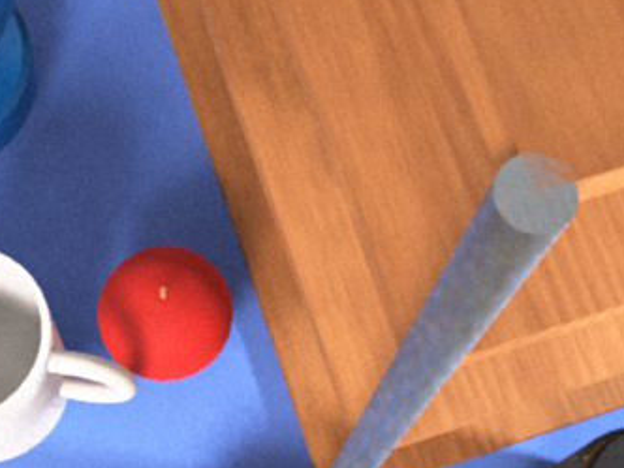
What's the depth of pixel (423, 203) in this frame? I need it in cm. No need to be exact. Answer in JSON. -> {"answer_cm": 38}
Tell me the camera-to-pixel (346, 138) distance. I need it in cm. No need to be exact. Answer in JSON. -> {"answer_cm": 39}
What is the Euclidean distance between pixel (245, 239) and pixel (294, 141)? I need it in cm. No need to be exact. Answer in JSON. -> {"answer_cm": 14}
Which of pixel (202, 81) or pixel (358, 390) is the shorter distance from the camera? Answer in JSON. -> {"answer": "pixel (358, 390)"}
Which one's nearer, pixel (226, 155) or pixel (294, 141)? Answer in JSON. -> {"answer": "pixel (294, 141)"}
